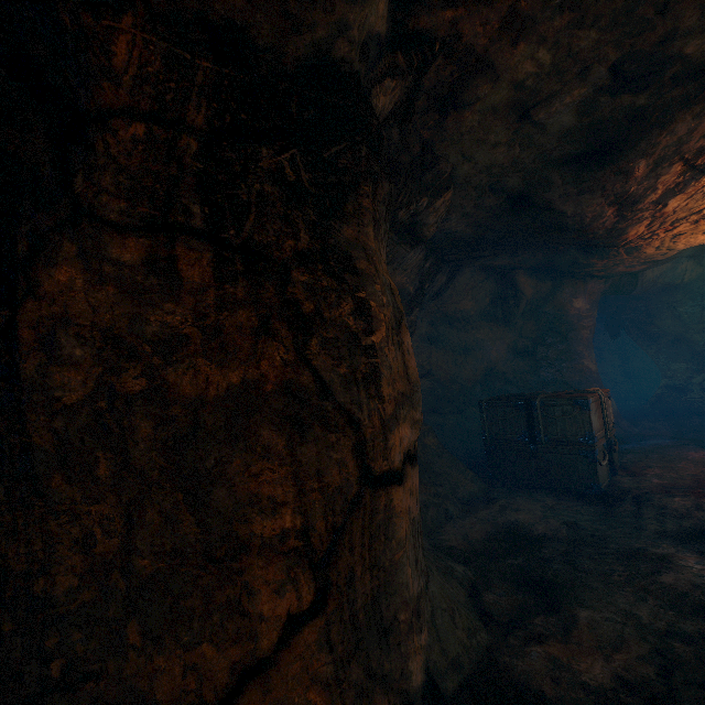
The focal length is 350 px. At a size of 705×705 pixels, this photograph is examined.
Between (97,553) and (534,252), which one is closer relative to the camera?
(97,553)

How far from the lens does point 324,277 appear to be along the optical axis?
2268 millimetres

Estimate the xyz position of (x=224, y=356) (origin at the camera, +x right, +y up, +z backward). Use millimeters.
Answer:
(-759, -23, -2084)

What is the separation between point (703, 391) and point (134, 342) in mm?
18289

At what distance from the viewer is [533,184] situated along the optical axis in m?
5.40

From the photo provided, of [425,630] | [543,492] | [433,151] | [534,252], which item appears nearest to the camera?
[425,630]

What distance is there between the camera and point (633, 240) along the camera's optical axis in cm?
643

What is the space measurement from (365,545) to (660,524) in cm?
503

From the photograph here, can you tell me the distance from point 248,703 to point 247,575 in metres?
0.52

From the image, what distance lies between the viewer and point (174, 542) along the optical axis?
1.96 meters

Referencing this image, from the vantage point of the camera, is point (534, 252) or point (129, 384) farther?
point (534, 252)

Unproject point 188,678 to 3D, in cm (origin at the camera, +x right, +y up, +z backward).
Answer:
(-81, -162, -175)

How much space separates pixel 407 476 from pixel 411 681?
1.17m

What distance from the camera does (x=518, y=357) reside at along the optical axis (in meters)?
11.9

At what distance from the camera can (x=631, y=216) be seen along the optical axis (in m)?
5.76

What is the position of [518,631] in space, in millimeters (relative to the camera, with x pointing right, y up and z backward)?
(1389, -2339, -2953)

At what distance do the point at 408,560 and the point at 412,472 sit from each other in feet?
1.94

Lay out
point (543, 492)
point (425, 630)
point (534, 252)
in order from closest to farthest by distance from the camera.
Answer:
point (425, 630) < point (543, 492) < point (534, 252)

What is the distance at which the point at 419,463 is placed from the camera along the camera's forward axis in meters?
6.59

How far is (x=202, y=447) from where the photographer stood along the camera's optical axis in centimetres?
201

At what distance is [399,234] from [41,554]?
505 centimetres

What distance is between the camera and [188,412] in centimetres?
205

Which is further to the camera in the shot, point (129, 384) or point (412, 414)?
point (412, 414)
